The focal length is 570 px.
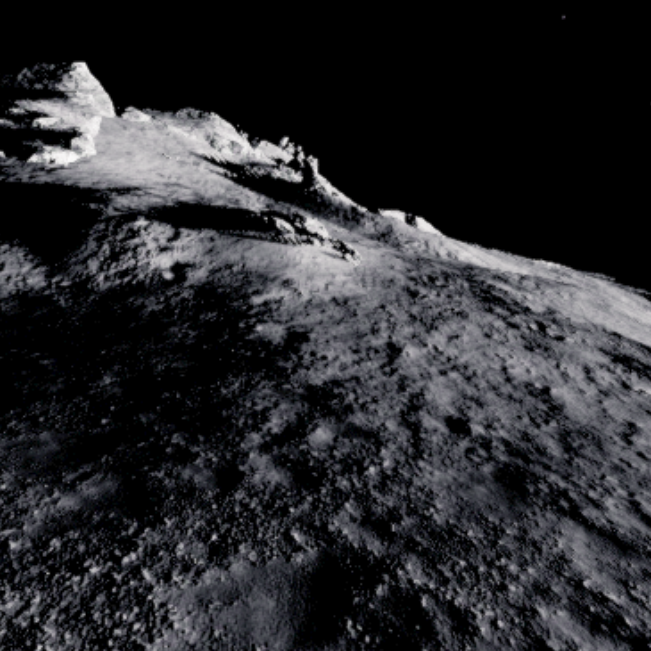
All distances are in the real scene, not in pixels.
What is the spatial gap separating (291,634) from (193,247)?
70.4 feet

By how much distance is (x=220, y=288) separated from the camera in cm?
2109

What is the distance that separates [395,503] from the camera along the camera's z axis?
7.41 metres

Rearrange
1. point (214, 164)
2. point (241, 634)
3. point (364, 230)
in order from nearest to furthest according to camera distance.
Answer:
1. point (241, 634)
2. point (364, 230)
3. point (214, 164)

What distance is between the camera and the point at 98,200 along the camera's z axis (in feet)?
91.8

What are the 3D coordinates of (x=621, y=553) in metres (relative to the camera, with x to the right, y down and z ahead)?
(3.54, 2.69, 6.98)

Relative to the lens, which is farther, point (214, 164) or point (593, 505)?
point (214, 164)

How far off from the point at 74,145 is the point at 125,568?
49.0 meters

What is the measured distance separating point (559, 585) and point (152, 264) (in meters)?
18.9

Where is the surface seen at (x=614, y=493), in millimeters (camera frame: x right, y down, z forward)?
(4440, 2532, 8899)

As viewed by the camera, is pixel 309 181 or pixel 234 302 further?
pixel 309 181

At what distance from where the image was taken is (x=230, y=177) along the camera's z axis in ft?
212

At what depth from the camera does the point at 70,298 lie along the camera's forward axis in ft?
57.8

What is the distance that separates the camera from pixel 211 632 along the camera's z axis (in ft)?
15.5

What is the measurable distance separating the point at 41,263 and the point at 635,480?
1912cm

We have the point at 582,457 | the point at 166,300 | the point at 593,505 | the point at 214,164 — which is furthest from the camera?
the point at 214,164

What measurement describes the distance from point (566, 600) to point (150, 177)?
48.6 m

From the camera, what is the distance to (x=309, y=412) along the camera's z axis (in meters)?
10.4

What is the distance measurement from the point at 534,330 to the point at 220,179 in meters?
46.3

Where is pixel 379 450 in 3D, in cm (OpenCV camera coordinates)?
(85, 192, 914)

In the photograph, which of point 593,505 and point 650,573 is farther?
point 593,505

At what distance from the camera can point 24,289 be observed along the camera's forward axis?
17696 mm

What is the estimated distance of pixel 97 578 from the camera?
5191 millimetres
